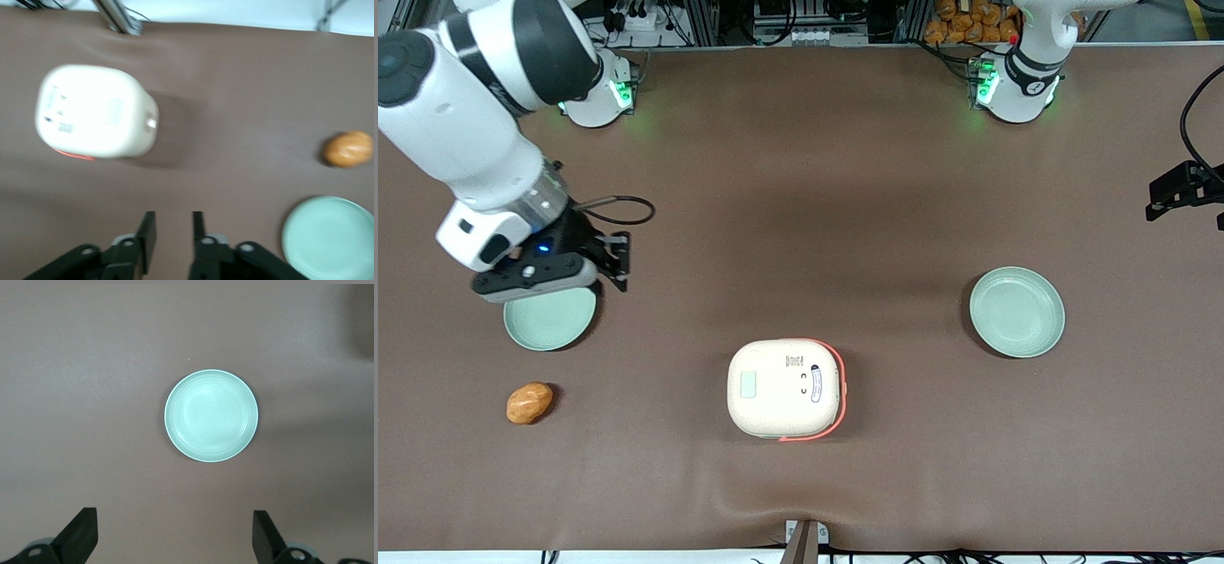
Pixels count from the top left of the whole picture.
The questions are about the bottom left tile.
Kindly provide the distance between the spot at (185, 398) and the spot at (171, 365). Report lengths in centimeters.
7.3
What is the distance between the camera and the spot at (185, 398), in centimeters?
54.1
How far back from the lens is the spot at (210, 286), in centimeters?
51.2
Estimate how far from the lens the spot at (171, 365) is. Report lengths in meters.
0.538
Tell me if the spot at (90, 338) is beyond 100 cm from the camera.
no
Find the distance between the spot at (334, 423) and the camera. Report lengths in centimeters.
53.3
